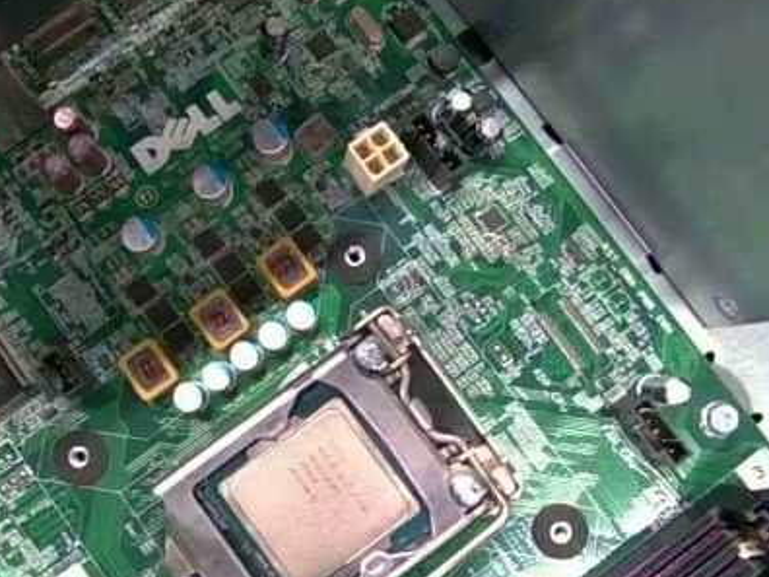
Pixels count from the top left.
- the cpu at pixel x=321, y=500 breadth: 0.031 m
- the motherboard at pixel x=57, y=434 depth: 0.170 m
